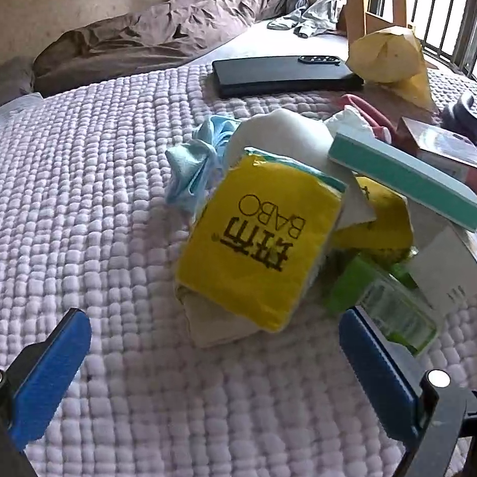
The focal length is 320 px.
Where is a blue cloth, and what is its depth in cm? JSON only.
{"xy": [194, 163], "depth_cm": 19.0}
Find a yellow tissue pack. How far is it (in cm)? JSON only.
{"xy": [256, 245], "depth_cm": 13.1}
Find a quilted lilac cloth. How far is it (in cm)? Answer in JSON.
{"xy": [256, 439], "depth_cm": 12.9}
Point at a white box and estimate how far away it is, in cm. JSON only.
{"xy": [451, 271], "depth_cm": 12.0}
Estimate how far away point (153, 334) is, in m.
0.166
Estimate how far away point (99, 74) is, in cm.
114.3
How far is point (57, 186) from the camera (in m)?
0.244
